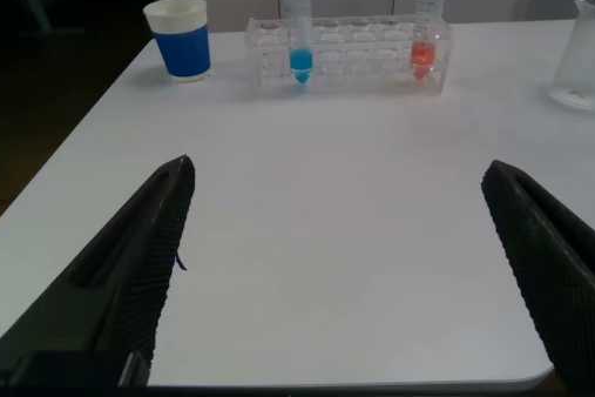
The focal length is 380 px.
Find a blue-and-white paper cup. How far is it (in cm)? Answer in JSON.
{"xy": [175, 14], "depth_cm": 44.9}
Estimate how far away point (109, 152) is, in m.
0.40
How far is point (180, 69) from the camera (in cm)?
50.1
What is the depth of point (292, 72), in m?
0.46
